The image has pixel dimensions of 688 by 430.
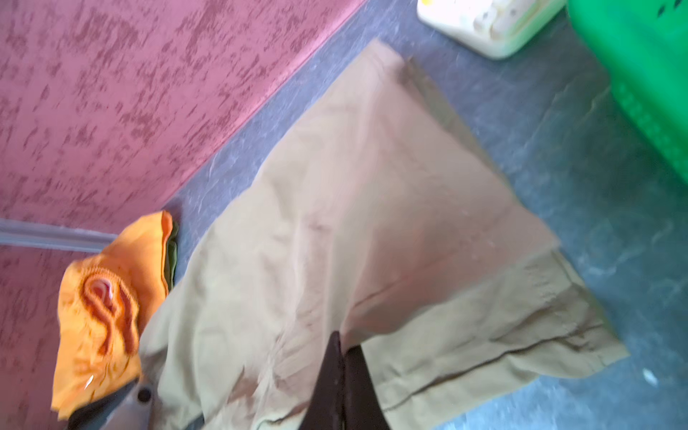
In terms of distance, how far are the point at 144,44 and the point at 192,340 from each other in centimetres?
38.5

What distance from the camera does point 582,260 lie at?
0.160 meters

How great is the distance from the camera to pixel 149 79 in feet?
1.231

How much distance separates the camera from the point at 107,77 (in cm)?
35.5

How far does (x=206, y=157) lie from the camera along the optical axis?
20.68 inches

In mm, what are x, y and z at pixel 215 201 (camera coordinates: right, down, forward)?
(-231, -14, 447)

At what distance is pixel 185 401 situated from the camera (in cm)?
30.8

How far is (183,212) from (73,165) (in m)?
0.206

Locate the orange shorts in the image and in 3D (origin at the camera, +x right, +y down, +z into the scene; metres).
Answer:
(104, 309), at (-0.393, 0.157, 0.403)

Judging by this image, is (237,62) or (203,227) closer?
(237,62)

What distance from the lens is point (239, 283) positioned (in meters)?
0.306

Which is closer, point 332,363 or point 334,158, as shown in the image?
point 332,363

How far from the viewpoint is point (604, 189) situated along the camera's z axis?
0.161 metres

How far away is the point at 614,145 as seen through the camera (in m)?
0.163

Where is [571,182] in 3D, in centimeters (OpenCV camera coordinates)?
(16.4, -1.8, 17.2)

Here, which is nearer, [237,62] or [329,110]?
[329,110]

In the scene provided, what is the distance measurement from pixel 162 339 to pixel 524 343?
1.409 feet

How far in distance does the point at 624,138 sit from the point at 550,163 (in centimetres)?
4.0
